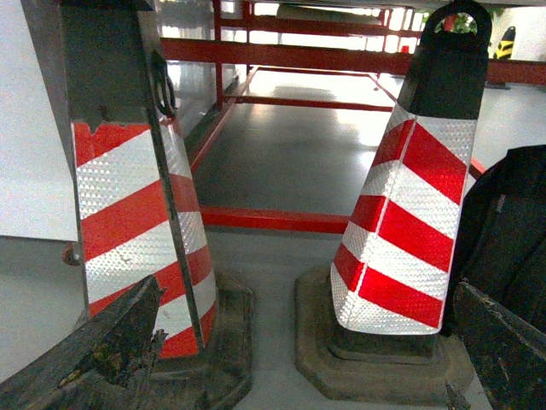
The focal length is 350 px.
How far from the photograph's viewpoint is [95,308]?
1.790ft

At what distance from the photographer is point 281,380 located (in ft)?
2.266

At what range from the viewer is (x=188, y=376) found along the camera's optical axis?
2.042 feet

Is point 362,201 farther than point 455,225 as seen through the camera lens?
Yes

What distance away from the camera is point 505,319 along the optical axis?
0.082 m

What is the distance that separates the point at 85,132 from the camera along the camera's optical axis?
0.440 m

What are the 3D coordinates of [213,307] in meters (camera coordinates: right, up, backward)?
(-0.125, -0.188, -0.691)

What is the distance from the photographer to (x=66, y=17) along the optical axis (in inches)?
15.37

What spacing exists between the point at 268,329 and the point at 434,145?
20.91 inches

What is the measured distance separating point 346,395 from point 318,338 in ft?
0.416

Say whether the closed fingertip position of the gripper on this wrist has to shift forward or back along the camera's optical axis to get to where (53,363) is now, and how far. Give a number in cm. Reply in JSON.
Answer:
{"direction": "back", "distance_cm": 2.8}

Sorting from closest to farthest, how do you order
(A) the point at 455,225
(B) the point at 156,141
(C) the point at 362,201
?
(B) the point at 156,141 → (A) the point at 455,225 → (C) the point at 362,201

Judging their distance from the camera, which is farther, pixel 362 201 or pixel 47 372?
pixel 362 201

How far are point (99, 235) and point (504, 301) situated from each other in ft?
2.598

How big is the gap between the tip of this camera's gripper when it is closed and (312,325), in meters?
0.724

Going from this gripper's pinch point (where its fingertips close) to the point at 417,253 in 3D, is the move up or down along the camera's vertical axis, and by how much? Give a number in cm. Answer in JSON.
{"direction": "down", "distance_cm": 4.7}

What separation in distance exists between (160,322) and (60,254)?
21.60 inches

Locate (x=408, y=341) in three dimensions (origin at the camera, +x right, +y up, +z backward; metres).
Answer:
(0.269, -0.260, -0.693)

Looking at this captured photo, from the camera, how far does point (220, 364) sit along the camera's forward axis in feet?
2.136

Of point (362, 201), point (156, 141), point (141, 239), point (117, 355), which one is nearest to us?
point (117, 355)

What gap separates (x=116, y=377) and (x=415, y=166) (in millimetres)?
539

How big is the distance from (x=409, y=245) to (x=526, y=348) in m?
0.547

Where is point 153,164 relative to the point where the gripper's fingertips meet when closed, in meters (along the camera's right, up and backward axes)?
(-0.172, 0.088, -0.359)

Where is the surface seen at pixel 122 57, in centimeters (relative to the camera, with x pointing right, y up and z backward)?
(-18.3, 18.7, -41.1)

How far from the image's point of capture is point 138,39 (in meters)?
0.408

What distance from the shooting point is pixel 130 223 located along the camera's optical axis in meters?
0.491

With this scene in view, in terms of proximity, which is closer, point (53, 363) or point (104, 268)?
point (53, 363)
